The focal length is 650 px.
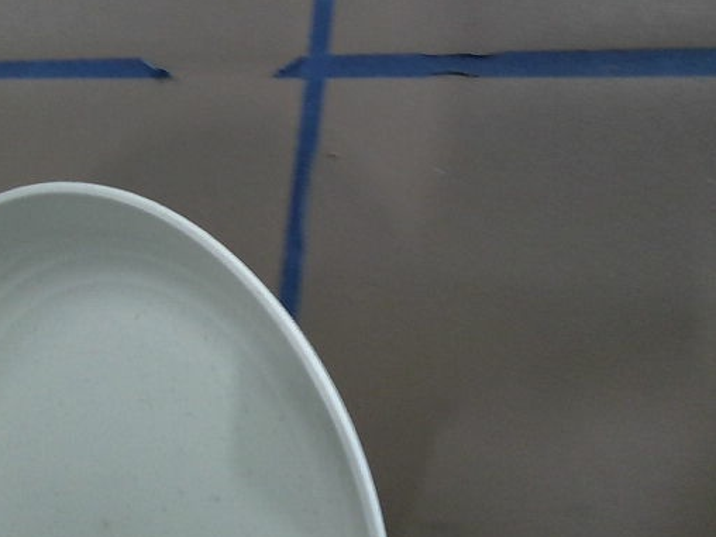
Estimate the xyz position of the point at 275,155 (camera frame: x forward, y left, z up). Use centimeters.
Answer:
(27.6, 3.5, 4.8)

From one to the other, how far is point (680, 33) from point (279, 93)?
0.507ft

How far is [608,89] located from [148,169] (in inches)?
7.78

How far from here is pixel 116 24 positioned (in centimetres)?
31.1

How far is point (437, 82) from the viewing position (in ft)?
0.842

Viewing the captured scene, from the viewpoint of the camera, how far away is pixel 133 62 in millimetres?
305

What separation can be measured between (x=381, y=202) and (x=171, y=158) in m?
0.104

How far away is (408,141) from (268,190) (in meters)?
0.063

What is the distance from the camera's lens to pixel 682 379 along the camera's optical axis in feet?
0.736

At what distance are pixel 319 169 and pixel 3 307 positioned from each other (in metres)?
0.129

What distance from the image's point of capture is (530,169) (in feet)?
0.797

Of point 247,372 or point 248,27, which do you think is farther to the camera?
point 248,27

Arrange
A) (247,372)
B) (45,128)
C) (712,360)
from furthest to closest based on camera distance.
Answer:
(45,128), (712,360), (247,372)

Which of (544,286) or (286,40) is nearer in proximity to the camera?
(544,286)

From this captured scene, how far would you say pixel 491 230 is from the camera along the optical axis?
0.246m

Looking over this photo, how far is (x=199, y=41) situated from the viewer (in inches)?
11.58

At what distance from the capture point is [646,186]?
231mm

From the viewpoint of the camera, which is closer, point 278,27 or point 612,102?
point 612,102

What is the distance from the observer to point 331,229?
266mm

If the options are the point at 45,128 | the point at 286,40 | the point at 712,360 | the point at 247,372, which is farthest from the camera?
the point at 45,128

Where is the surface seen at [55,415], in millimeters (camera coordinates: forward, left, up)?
(204, 96, -46)

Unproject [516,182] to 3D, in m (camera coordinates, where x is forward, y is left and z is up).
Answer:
(0.244, -0.059, 0.032)

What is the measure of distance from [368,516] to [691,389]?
0.129 meters
